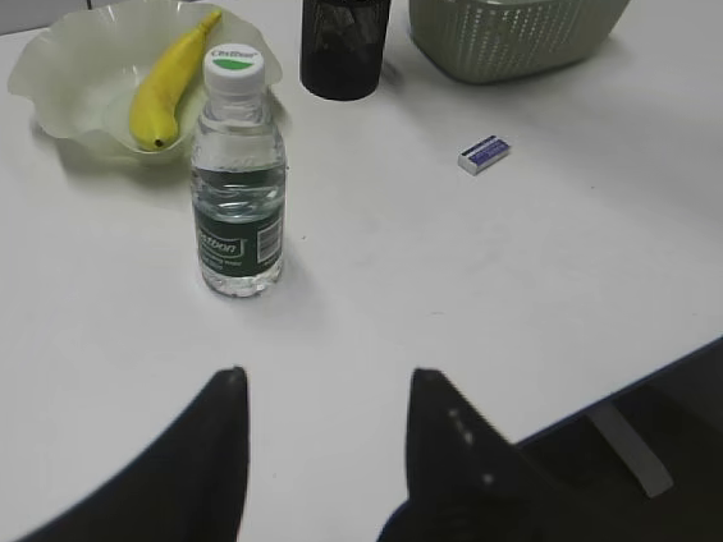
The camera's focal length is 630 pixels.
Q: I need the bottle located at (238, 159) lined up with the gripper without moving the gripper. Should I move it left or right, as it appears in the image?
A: right
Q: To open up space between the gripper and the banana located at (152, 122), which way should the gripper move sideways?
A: right
